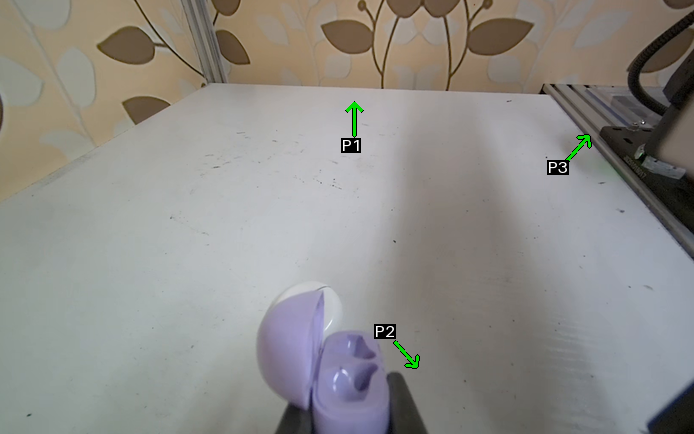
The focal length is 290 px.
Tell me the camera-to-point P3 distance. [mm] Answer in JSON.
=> {"value_mm": 396}
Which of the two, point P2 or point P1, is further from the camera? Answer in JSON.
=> {"value": "point P1"}
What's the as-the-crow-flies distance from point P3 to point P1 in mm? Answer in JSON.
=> {"value_mm": 361}
